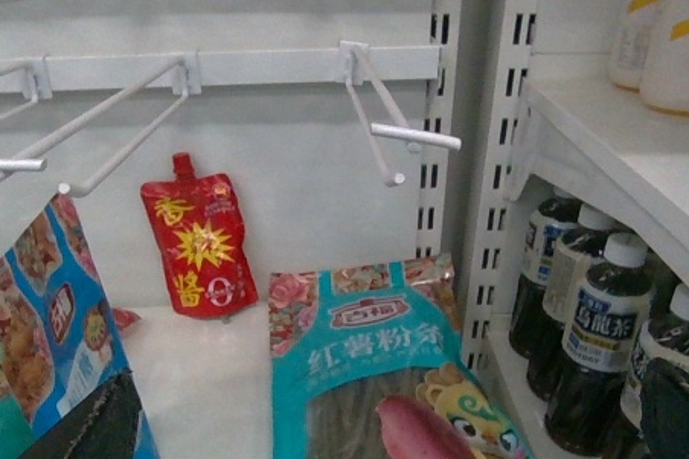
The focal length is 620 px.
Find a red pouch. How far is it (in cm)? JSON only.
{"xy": [192, 212], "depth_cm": 63.0}
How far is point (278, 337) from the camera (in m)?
0.617
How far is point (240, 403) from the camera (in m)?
0.556
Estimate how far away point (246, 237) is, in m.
0.663
